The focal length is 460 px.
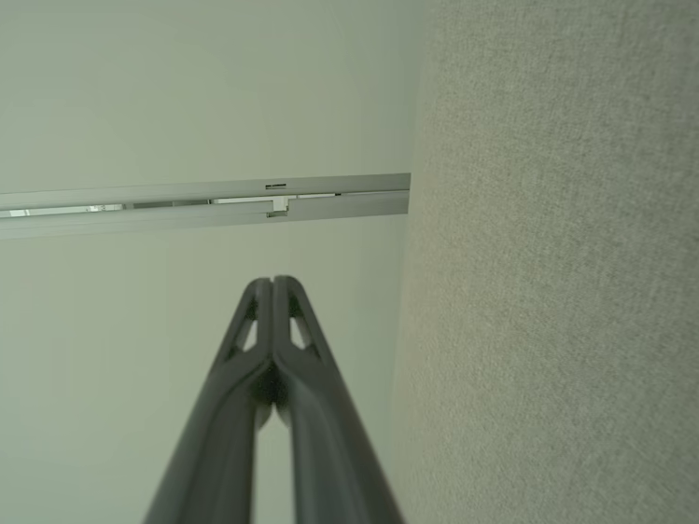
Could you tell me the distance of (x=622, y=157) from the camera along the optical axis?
0.539 ft

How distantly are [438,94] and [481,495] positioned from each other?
0.761 feet

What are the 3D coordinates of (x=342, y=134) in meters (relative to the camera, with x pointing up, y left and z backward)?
(0.135, 0.008, -0.492)

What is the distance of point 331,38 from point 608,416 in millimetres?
414

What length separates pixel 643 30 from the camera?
0.152 meters

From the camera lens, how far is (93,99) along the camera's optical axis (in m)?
0.402

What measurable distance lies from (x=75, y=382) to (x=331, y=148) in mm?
423

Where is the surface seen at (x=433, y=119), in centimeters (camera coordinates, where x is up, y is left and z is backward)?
(8.8, -5.1, -29.7)

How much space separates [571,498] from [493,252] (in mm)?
108

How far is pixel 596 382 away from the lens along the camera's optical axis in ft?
0.606

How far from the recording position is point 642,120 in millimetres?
156

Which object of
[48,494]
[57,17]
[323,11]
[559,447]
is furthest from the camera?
[48,494]

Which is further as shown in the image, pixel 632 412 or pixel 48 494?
pixel 48 494

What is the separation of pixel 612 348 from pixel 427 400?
18.0 cm

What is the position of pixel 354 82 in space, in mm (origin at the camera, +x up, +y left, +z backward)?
(190, -5, -492)

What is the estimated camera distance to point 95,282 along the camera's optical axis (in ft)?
1.565

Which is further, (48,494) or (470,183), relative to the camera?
(48,494)

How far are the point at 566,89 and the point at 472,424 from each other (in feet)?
0.592

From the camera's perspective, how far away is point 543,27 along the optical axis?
192 millimetres

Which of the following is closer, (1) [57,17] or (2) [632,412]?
(2) [632,412]

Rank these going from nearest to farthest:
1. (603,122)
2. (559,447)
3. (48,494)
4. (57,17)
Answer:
(603,122), (559,447), (57,17), (48,494)

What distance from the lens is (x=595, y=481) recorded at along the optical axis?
190mm

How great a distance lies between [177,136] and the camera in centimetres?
43.3
